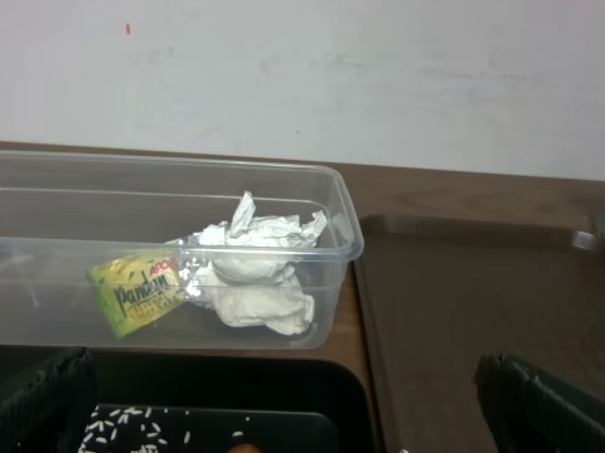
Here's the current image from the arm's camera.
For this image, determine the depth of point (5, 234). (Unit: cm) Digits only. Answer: 35.8
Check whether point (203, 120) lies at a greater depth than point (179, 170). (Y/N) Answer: Y.
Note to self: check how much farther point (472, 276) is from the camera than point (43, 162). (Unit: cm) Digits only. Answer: 7.6
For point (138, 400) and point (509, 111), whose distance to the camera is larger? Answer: point (509, 111)
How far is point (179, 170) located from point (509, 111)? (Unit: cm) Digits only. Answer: 49.1
